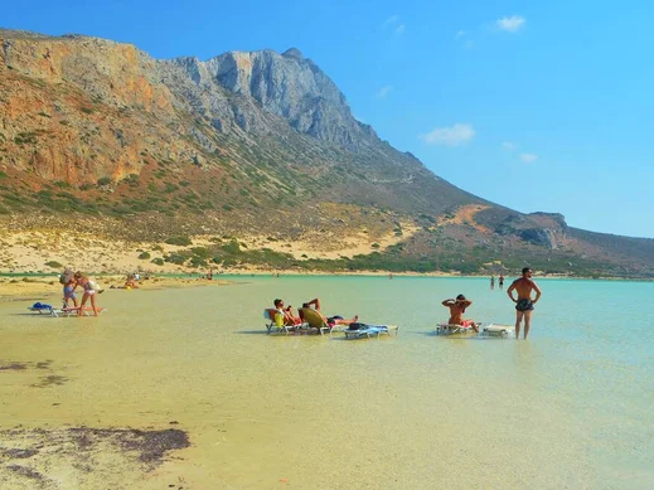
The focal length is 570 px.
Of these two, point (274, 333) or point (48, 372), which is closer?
point (48, 372)

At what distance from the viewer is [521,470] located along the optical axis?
5.94m

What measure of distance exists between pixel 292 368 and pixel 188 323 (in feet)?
30.4

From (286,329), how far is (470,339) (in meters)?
5.33

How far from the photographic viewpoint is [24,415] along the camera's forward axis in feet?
24.6

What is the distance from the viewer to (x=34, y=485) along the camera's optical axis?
17.1 ft

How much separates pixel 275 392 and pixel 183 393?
1.46m

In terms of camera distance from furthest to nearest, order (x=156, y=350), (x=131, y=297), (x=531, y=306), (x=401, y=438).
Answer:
(x=131, y=297) → (x=531, y=306) → (x=156, y=350) → (x=401, y=438)

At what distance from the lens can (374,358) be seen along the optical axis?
12882 mm

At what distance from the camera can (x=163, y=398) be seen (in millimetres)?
8655

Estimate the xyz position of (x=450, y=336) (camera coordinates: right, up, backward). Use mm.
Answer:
(3604, -2690, -16834)

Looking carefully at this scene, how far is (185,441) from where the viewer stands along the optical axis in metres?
6.57

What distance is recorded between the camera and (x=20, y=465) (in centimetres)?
565

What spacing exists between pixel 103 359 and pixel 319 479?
801 cm

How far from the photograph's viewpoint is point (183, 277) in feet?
188

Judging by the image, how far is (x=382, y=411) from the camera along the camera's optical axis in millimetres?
8199

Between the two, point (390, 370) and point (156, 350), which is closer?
point (390, 370)

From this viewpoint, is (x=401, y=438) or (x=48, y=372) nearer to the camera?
(x=401, y=438)

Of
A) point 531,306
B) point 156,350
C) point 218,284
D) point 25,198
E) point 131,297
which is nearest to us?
point 156,350

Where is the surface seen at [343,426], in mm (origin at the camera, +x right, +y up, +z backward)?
(209, -2338, -7377)

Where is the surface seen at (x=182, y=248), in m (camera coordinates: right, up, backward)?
(-17.78, -0.47, -69.62)

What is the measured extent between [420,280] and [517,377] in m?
65.5

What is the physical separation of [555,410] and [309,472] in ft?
14.4
